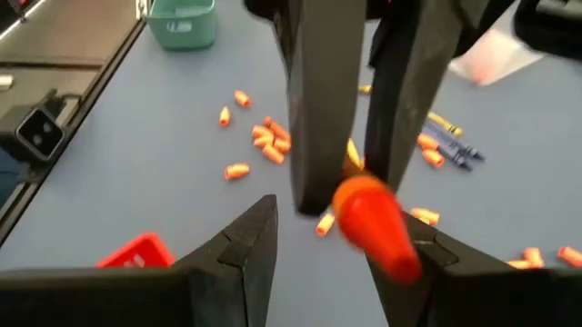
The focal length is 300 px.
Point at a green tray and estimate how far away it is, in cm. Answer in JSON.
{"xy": [180, 19], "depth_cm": 41.9}
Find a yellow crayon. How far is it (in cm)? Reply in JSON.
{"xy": [456, 131], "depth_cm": 36.0}
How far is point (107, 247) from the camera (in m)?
0.266
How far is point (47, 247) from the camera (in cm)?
26.5
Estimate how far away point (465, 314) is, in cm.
5.3
